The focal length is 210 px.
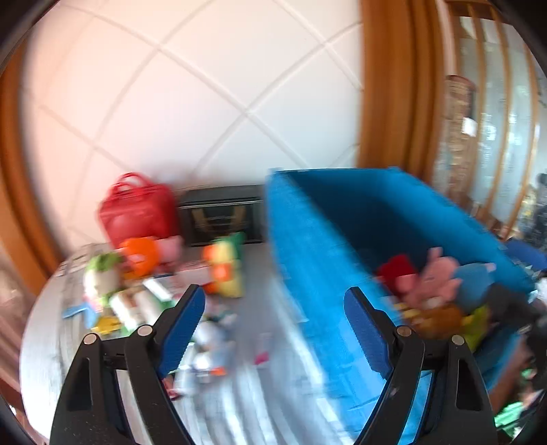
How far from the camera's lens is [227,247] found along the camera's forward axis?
0.564 meters

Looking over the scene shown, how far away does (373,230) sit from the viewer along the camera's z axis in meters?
0.670

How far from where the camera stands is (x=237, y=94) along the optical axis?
0.601 meters

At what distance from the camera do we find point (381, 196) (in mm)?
609

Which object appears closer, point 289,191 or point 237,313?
point 289,191

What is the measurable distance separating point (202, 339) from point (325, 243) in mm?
332

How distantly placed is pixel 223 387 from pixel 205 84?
0.850 m

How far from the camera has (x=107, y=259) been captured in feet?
1.335

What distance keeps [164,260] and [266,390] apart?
431 millimetres

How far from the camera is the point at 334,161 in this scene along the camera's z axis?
835mm

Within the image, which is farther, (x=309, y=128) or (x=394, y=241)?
(x=309, y=128)

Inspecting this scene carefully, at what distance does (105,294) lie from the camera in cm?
37.6

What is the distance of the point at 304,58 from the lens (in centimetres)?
56.4

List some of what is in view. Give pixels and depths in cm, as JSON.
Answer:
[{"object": "white quilted wall", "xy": [192, 102], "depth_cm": 57.5}, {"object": "black box", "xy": [222, 215], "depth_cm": 66.1}, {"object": "red bag", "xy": [137, 209], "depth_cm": 53.9}, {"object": "blue crate", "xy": [329, 239], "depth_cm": 25.7}]

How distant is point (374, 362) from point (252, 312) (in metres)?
0.473

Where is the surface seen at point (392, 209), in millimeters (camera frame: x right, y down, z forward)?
(374, -69, 576)

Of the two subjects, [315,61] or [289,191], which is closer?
[289,191]

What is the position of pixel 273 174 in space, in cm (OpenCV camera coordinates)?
(0.2, -13.0, 46.5)
